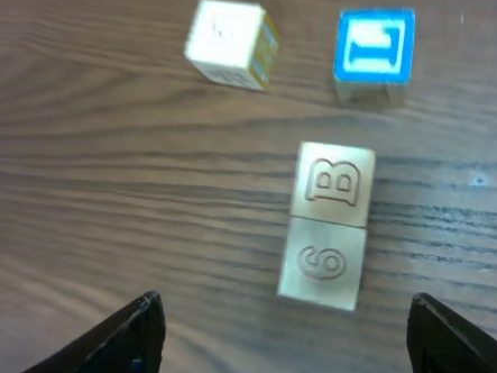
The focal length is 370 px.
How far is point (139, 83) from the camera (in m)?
0.20
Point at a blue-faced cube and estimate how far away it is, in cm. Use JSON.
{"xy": [375, 30], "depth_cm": 14.4}
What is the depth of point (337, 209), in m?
0.14
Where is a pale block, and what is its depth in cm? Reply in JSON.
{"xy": [321, 276], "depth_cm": 13.6}
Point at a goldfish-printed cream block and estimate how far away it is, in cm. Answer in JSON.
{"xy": [233, 38], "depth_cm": 16.0}
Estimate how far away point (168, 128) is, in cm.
19.5
